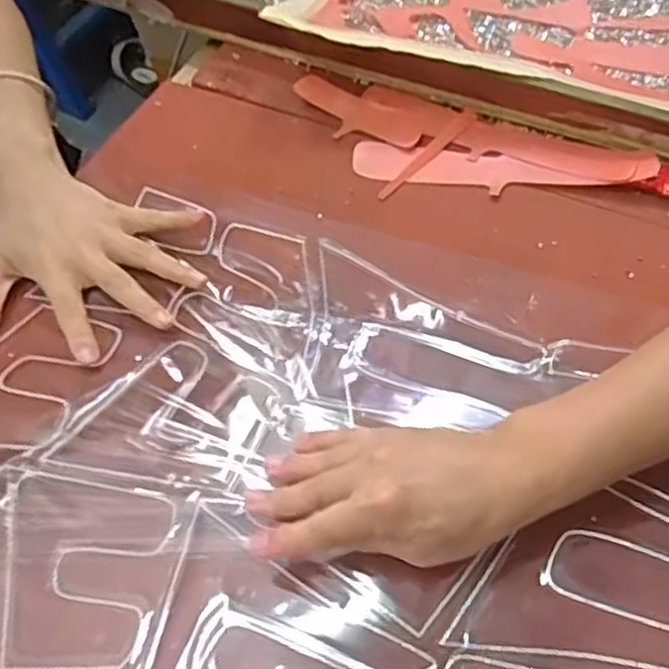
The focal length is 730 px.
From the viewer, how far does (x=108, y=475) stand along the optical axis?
454mm

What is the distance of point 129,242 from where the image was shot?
0.53 metres

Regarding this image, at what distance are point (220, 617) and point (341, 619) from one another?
0.06 meters

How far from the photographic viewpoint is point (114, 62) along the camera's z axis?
1.74 m

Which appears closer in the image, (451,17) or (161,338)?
(161,338)

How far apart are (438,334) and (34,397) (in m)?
0.26

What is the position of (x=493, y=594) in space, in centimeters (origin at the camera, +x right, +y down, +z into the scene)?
(8.8, 14.1, 38.7)

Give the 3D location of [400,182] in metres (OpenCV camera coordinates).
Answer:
(0.054, -0.115, 0.551)

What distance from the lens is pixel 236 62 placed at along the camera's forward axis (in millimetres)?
660

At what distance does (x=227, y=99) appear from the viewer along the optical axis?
0.63m

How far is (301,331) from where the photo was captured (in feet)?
1.62

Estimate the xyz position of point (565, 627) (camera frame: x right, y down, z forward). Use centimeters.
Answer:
(12.4, 15.6, 37.1)

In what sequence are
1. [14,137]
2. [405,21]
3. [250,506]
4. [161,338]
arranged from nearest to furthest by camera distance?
[250,506], [161,338], [14,137], [405,21]

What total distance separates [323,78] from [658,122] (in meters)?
0.28

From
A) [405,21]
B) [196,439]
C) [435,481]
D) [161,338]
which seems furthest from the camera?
[405,21]

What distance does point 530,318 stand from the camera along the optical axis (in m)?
0.45

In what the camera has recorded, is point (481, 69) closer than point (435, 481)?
No

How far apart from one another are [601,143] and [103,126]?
1.46 m

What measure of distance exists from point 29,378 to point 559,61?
0.46m

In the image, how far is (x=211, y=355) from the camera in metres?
0.49

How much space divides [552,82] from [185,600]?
430 mm

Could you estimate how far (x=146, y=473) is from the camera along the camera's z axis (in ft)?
1.48
